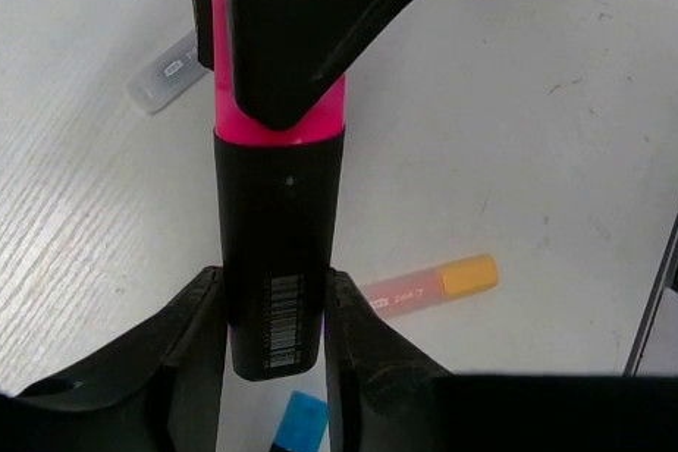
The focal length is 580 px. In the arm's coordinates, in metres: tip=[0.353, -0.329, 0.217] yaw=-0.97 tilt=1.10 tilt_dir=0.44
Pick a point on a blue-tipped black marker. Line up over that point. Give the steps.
Blue-tipped black marker: pixel (300, 433)
Spot straight below the gripper: (276, 283)
Offset right in the image ≈ 0.064 m
Offset up in the image ≈ -0.071 m
Image right, in the arm's axes = (cos(yaw), sin(yaw)) = (cos(-0.97), sin(-0.97)) = (0.565, -0.825)
Image up, in the arm's axes = (-sin(yaw), cos(yaw)) = (0.825, 0.565)
Move = offset right · image right + offset up · image up = 0.064 · (0.565, -0.825) + (-0.071) · (0.825, 0.565) = (-0.022, -0.093) m
New position = tip + move = (0.353, -0.329) + (-0.022, -0.093) = (0.331, -0.422) m
Length of the move = √((-0.022)² + (-0.093)²) = 0.096 m
Lined up to begin with (within 0.02 m)? 0.096 ≥ 0.02, so no
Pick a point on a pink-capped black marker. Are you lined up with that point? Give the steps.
Pink-capped black marker: pixel (276, 176)
Spot straight below the gripper: (276, 283)
Offset right in the image ≈ -0.009 m
Offset up in the image ≈ 0.019 m
Image right, in the arm's axes = (cos(yaw), sin(yaw)) = (cos(-0.97), sin(-0.97)) = (0.565, -0.825)
Image up, in the arm's axes = (-sin(yaw), cos(yaw)) = (0.825, 0.565)
Move = offset right · image right + offset up · image up = -0.009 · (0.565, -0.825) + 0.019 · (0.825, 0.565) = (0.011, 0.018) m
New position = tip + move = (0.353, -0.329) + (0.011, 0.018) = (0.364, -0.311) m
Length of the move = √(0.011² + 0.018²) = 0.021 m
Lined up (within 0.02 m)? 0.021 ≥ 0.02, so no
